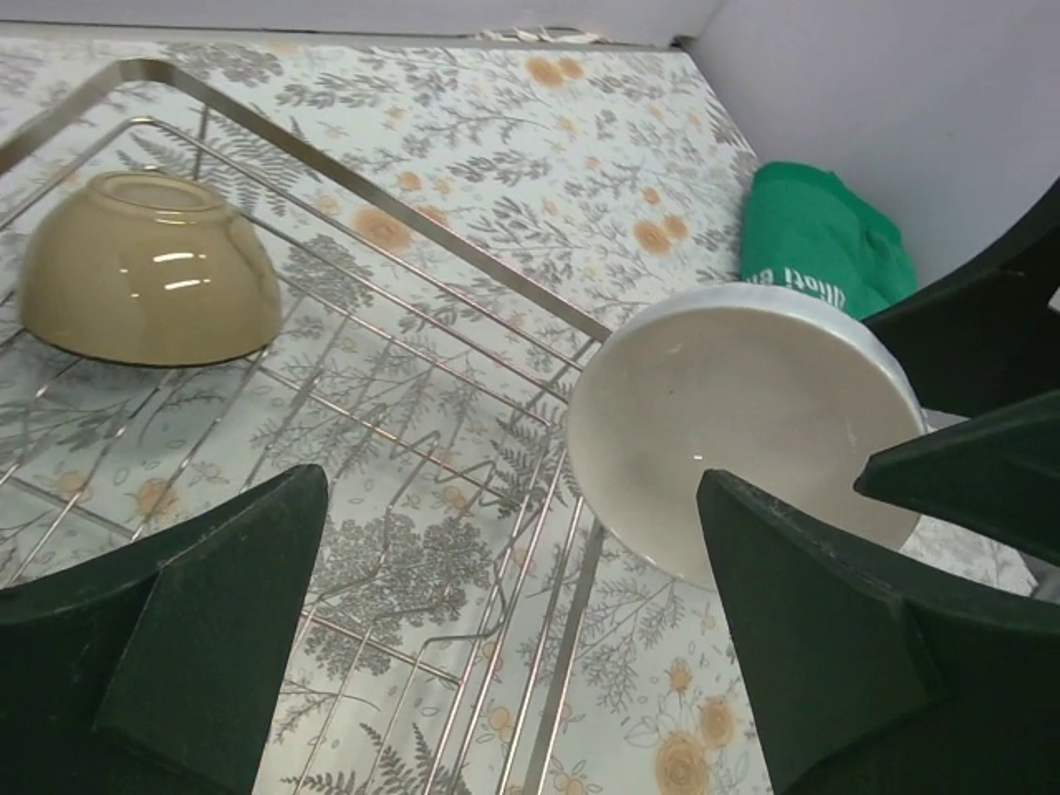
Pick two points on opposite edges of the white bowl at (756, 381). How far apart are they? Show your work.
Physical size: about 11.6 cm
Edges: (571, 463), (912, 395)
Apparent size = sqrt((912 - 571)^2 + (463 - 395)^2) = 348 px
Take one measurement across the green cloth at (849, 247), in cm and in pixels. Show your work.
Physical size: about 18.6 cm
Edges: (744, 212), (914, 269)
Apparent size = sqrt((914 - 744)^2 + (269 - 212)^2) = 179 px
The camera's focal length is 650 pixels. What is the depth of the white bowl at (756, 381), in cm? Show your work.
Distance = focal length * physical size / apparent size = 650 * 11.6 / 348 = 21.7 cm
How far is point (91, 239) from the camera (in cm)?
26.0
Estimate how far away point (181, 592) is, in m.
0.087
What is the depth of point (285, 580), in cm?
12.5
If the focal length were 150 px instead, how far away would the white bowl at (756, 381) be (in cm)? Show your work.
Distance = focal length * physical size / apparent size = 150 * 11.6 / 348 = 5.0 cm
